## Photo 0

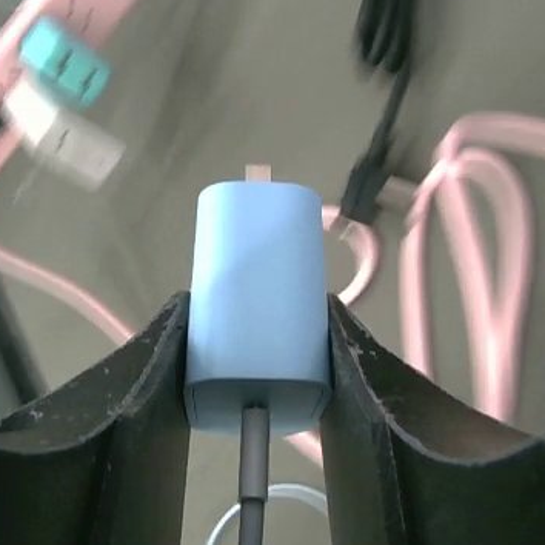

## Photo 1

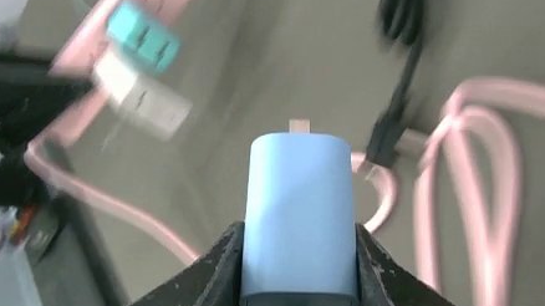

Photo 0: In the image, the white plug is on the left.
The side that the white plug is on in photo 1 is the left.
